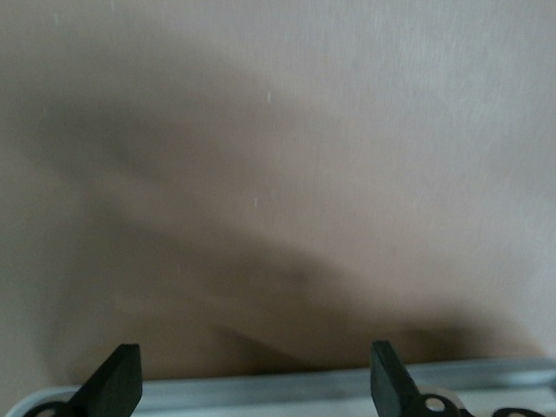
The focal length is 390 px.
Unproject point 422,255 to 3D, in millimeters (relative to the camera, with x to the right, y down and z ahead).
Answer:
(68, 22, 184)

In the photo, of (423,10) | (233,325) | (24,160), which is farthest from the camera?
(233,325)

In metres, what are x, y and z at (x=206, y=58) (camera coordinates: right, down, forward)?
(-0.028, -0.059, 0.154)

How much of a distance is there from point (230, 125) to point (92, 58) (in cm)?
6.0

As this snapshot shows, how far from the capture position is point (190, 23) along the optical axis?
0.490ft

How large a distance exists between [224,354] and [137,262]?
0.066m

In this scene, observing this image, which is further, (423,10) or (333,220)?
(333,220)

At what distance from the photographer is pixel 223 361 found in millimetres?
206

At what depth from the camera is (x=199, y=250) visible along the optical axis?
0.602 feet

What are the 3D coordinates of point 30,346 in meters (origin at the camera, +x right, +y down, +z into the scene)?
(-0.129, 0.072, 0.204)

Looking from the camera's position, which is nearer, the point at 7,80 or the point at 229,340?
the point at 7,80

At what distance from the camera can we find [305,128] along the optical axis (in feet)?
0.536

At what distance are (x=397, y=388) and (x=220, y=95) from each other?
123mm

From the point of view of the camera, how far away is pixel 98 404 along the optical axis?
118 millimetres

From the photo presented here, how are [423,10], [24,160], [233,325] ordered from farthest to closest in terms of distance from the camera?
[233,325] → [24,160] → [423,10]

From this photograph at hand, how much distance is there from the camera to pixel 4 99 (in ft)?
0.524

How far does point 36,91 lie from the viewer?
0.158 metres

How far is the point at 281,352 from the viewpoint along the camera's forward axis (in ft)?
0.670

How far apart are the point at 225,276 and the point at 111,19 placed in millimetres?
119

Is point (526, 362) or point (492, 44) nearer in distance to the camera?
point (492, 44)

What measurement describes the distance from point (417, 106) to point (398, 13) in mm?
37

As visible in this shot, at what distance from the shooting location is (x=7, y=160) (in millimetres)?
169

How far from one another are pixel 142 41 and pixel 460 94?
130 millimetres
